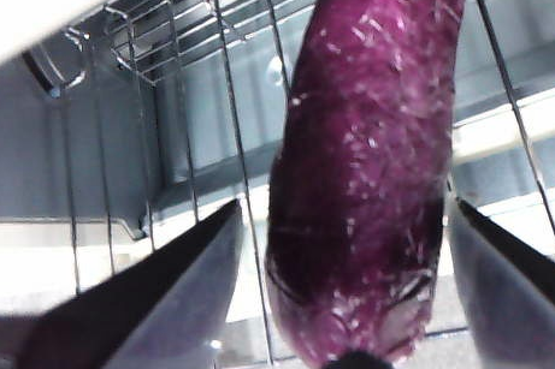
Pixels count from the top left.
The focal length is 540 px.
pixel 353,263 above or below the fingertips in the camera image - below
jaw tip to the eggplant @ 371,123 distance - 0.037 m
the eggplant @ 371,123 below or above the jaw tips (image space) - above
